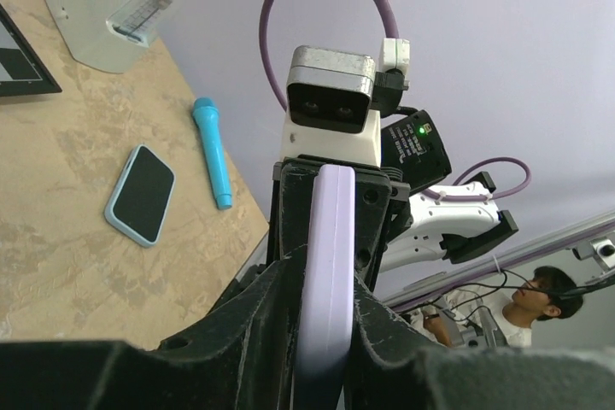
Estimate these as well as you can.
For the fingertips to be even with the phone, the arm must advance 232 millimetres.
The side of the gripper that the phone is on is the left.
